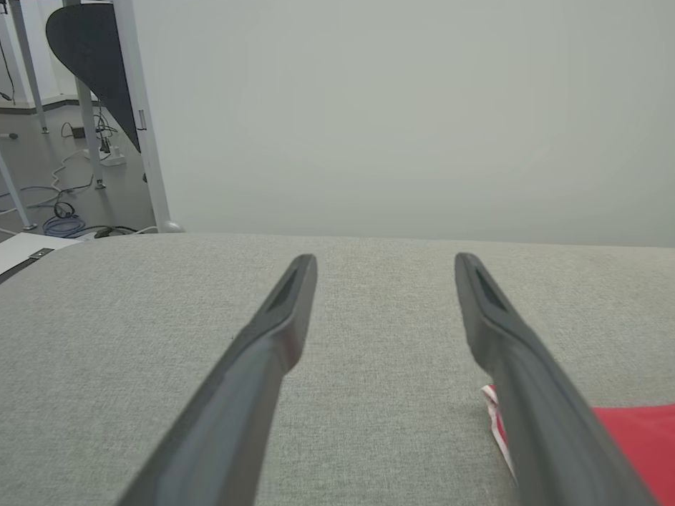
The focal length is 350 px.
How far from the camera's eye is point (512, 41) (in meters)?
0.53

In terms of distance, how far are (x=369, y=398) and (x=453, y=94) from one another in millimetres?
527

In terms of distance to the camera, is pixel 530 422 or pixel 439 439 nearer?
pixel 530 422

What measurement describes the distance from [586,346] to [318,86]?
0.52 metres

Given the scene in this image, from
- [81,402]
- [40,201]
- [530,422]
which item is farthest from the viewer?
[40,201]

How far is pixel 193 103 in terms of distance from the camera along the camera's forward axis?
59.6cm

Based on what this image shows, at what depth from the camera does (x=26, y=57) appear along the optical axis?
6.091ft

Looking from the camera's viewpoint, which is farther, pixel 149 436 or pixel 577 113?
pixel 577 113

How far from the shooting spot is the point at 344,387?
0.25 metres

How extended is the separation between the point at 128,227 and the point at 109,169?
2.320 ft

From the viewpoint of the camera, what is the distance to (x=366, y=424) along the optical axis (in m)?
0.23

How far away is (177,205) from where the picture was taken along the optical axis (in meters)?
0.70

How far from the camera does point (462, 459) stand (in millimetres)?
211

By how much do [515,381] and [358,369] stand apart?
0.684 ft

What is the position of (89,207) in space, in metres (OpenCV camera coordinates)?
(-0.894, -0.167, 1.322)

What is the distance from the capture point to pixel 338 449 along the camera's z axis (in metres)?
0.22

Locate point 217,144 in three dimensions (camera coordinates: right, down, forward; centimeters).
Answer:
(-21.2, -19.4, 63.2)

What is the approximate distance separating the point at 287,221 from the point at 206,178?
168 mm

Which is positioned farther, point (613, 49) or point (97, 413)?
point (613, 49)

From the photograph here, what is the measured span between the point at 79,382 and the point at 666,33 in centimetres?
90.7

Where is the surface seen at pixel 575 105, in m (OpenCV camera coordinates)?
(0.427, -0.265, 0.575)

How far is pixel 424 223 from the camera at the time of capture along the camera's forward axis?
2.323 feet

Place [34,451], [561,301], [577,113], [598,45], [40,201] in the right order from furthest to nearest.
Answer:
[40,201], [577,113], [598,45], [561,301], [34,451]
